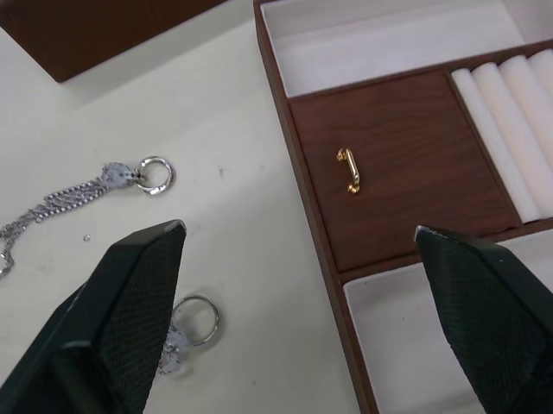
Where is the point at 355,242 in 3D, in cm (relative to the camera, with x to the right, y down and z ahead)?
(3.1, 1.5, 13.5)

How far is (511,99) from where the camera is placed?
0.151 meters

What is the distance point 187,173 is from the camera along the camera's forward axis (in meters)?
0.176

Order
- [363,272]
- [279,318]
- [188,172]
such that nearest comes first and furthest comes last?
[363,272] < [279,318] < [188,172]

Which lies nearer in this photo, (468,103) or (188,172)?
(468,103)

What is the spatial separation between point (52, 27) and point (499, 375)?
22.5cm

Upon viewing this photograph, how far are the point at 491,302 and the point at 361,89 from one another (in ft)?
0.371

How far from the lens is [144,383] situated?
0.230 ft

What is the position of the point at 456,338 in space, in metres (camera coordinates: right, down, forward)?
(0.043, 0.032, 0.081)

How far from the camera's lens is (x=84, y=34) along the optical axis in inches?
7.09

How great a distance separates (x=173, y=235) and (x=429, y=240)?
70 mm

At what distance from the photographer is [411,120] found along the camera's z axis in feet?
0.488

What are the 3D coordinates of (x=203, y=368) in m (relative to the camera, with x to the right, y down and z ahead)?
(-0.032, 0.071, 0.147)

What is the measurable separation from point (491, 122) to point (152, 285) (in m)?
0.152

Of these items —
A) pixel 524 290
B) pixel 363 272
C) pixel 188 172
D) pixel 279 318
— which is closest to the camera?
pixel 524 290

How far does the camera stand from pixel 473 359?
0.244ft

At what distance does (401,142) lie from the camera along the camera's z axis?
146mm

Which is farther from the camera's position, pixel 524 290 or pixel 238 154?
pixel 238 154

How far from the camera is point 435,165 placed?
0.142m

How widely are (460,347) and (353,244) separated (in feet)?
0.196

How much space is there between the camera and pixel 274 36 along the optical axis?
200mm

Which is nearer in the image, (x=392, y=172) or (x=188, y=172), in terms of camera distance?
(x=392, y=172)

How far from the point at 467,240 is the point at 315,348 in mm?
90
